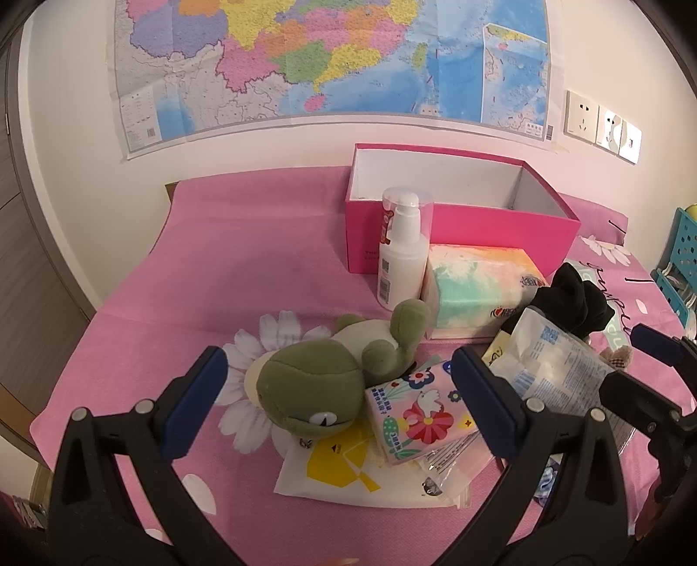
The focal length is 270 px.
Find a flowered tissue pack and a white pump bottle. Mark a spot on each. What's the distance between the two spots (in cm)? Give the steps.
Flowered tissue pack: at (417, 413), depth ≈ 13.3 cm
White pump bottle: at (401, 252), depth ≈ 21.9 cm
Difference in the image plane ≈ 9.7 cm
Depth difference = 21.9 − 13.3 = 8.6 cm
Total distance = √(difference in the image plane² + depth difference²) = √(9.7² + 8.6²) = 13.0 cm
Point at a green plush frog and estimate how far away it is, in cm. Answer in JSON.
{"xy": [317, 383], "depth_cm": 13.7}
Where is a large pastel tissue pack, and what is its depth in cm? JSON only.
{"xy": [474, 291], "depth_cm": 19.8}
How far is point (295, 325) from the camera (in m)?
0.243
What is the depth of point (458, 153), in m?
0.347
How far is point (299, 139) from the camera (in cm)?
41.8
